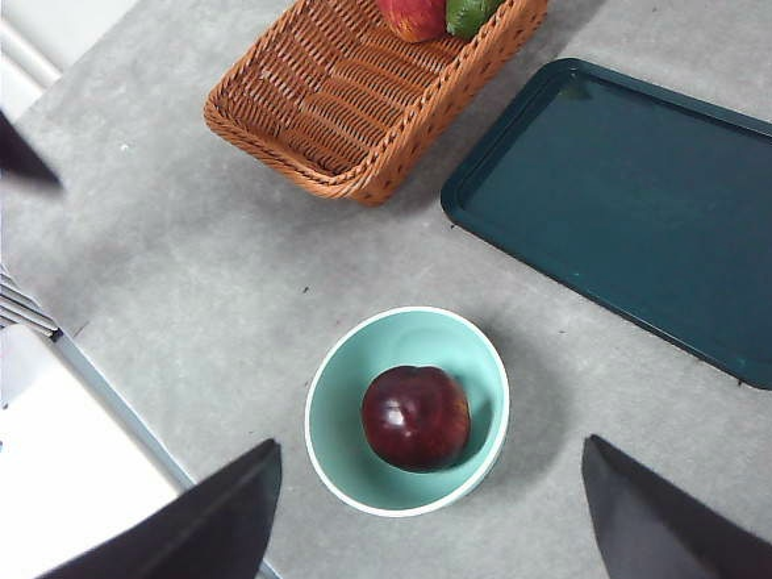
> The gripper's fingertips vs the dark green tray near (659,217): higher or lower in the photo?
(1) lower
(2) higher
(1)
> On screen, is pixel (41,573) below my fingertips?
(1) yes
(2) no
(1)
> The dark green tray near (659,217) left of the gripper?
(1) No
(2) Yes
(1)
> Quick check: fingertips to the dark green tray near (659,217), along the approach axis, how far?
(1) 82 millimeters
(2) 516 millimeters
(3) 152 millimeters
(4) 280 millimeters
(4)
